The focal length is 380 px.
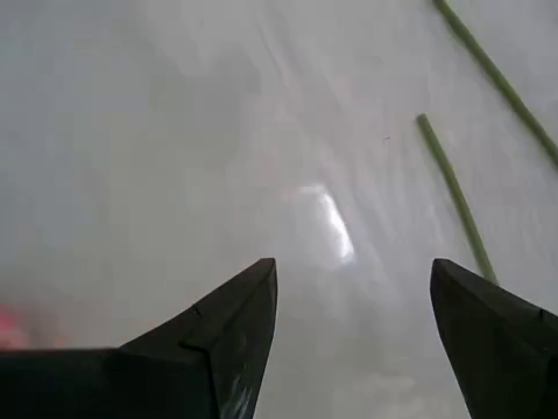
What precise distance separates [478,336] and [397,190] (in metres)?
0.123

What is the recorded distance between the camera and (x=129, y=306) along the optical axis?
183 millimetres

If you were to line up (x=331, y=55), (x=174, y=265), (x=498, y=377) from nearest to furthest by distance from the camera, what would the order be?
(x=498, y=377) → (x=174, y=265) → (x=331, y=55)

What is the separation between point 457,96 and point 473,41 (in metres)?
0.036

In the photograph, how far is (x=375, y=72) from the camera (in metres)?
0.206

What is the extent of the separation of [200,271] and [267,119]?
3.32 inches

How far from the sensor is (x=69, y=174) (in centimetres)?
19.8

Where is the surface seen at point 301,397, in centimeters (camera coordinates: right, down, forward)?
(1.0, 8.5, 17.1)

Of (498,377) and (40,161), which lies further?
(40,161)

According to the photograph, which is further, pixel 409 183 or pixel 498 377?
pixel 409 183

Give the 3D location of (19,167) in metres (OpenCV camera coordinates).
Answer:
(-0.127, -0.021, 0.200)

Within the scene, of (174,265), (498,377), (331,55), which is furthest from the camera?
(331,55)

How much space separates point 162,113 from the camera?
0.204 metres

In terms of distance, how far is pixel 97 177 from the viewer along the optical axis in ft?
0.647

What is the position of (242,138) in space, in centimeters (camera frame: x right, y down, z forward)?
(-1.8, -3.7, 20.0)

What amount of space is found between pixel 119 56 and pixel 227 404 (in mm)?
200

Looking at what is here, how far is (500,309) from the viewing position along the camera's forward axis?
0.069 m

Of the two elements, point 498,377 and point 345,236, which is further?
point 345,236

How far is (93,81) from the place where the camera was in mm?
209

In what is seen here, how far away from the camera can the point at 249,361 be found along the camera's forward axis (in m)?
0.080

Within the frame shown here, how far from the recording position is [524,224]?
183 millimetres

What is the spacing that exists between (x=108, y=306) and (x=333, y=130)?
13.9 centimetres

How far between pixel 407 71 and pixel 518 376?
0.181 meters
